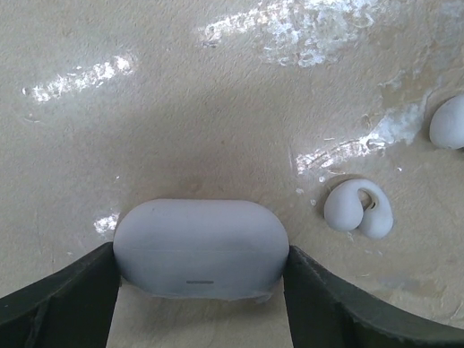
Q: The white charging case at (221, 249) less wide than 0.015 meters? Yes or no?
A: no
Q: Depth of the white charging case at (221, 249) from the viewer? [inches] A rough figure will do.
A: Roughly 5 inches.
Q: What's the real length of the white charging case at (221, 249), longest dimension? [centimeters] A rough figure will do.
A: Roughly 6 centimeters at its longest.
